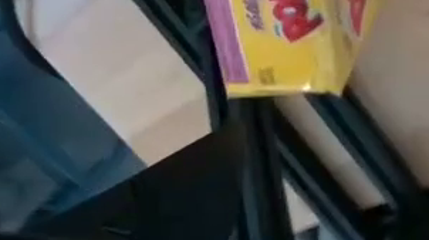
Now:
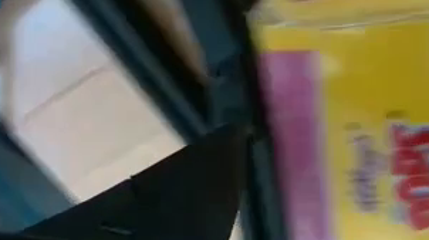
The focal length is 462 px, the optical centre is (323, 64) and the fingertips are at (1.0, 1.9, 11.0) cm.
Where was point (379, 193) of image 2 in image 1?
[263, 15]
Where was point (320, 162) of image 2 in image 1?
out of view
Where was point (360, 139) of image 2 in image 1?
out of view
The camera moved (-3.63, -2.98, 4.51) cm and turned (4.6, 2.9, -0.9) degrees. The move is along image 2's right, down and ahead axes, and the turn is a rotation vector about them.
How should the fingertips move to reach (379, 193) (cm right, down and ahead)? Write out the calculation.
In image 1: (263, 15)
Lens distortion: small
Corrected for the turn = (263, 15) rotated by (-4.6, -2.9, 0.9) degrees = (240, 51)
Parallax in y = 51 − 193 = -142 px
Pixels from centre = 51 − 64 = -13 px
Depth = (focal length × move down − pixels from centre × move ahead) ÷ parallax = (462 × (-2.98) − (-13) × 4.51) ÷ (-142) = (-1376.76 − (-58.63)) ÷ (-142) = -1318.13 ÷ (-142) = 9.3 cm
Right of the camera = (x − centre x) × depth ÷ focal length = (379 − 323) × 9.3 ÷ 462 = 1.1 cm
Down from the camera = (y − centre y) × depth ÷ focal length = (193 − 64) × 9.3 ÷ 462 = 2.6 cm
From the fingertips = (right, down, depth) − fingertips = (1.1, 2.6, 9.3) − (1.0, 1.9, 11.0) = (0.1, 0.7, -1.7) cm
Between the fingers? yes
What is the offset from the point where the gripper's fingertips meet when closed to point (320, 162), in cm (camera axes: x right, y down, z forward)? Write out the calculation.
In image 1: out of view, so can't triangulate
Depth by eye ≈ 9.4 cm
Right of the camera = (x − centre x) × depth ÷ focal length = (320 − 323) × 9.4 ÷ 462 = -0.1 cm
Down from the camera = (y − centre y) × depth ÷ focal length = (162 − 64) × 9.4 ÷ 462 = 2.0 cm
From the fingertips = (right, down, depth) − fingertips = (-0.1, 2.0, 9.4) − (1.0, 1.9, 11.0) = (-1.1, 0.1, -1.6) cm
Between the fingers? yes
